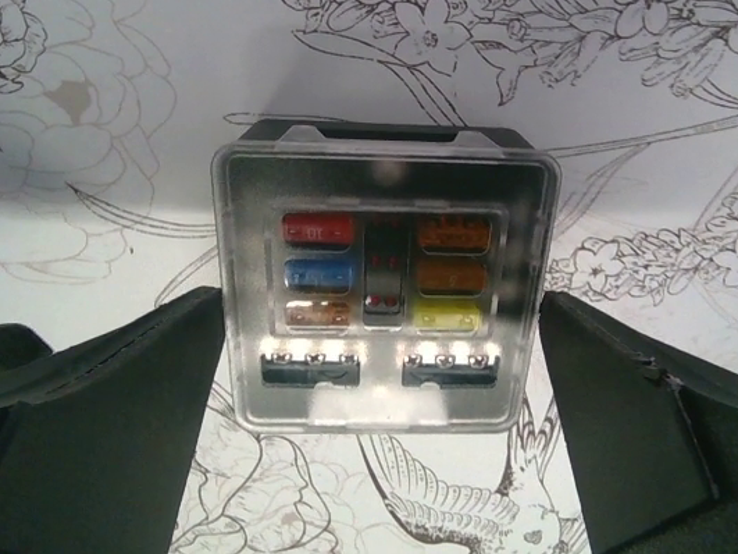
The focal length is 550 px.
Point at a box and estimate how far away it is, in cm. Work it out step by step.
Pixel: (384, 247)
Opposite edges: (223, 276), (542, 276)
Apparent size = 542 - 223 = 319 px
Actual size ~ 8.3 cm
Distance = focal length * actual size / apparent size = 550 * 8.3 / 319 = 14.3 cm
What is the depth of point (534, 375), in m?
0.203
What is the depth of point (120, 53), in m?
0.155
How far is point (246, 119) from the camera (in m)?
0.164
